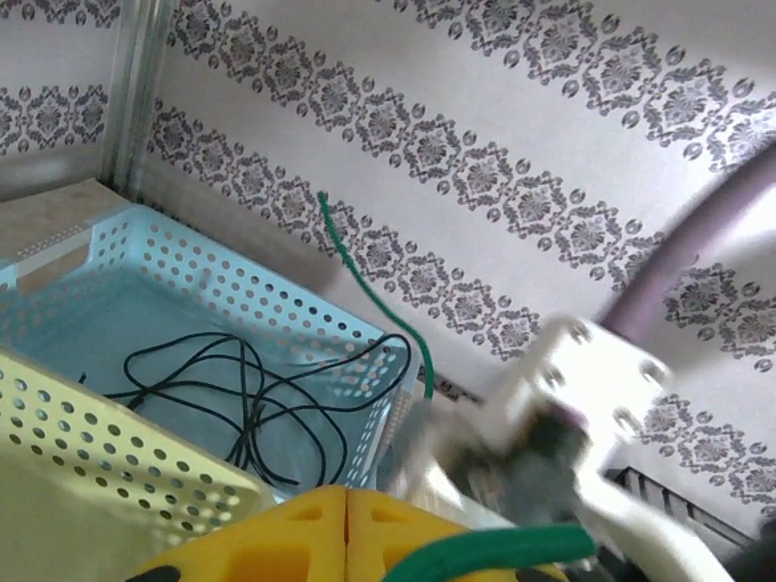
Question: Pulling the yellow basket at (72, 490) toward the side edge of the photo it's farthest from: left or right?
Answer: right

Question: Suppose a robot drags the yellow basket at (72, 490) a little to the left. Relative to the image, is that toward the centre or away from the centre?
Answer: away from the centre

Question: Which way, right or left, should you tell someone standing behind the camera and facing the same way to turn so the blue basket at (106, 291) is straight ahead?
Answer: left

